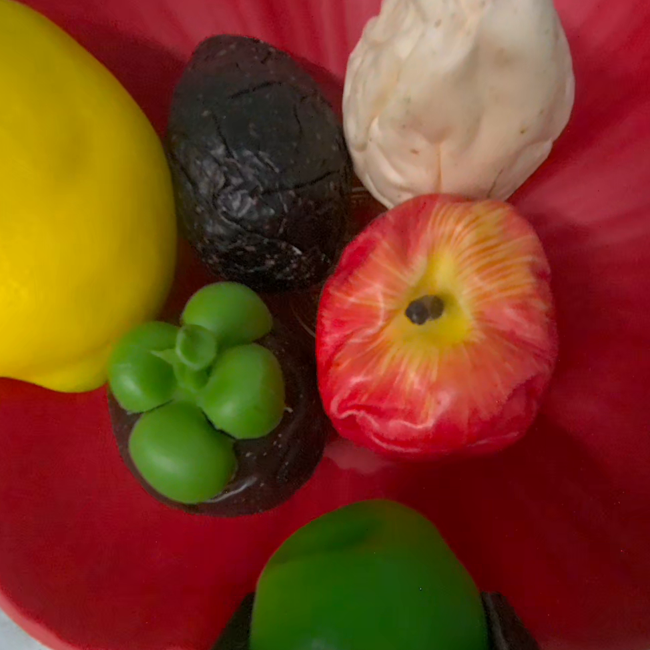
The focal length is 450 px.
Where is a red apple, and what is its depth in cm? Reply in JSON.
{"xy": [434, 327], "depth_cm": 10.2}
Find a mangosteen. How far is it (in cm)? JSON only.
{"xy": [212, 409], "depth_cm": 10.4}
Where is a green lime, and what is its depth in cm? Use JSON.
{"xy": [368, 644], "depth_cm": 6.8}
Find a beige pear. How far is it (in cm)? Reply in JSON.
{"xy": [458, 83], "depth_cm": 9.9}
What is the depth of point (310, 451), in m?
0.13
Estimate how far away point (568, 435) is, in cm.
14.8
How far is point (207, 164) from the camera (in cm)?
11.9
